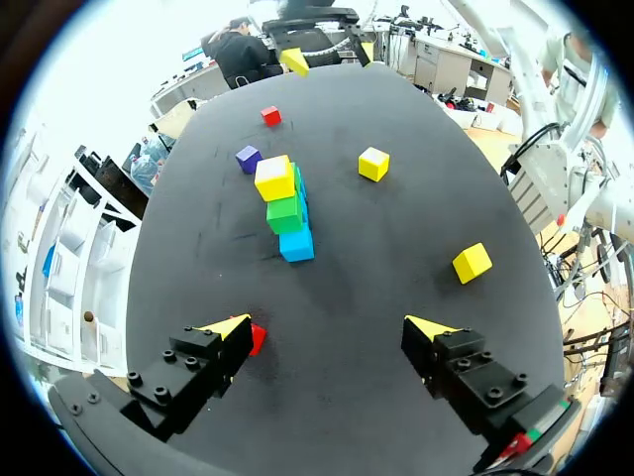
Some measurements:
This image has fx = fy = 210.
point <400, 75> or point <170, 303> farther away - Point <400, 75>.
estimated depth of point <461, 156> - 11 inches.
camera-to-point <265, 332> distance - 8 inches.
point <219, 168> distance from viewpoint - 13 inches.
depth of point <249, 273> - 9 inches.
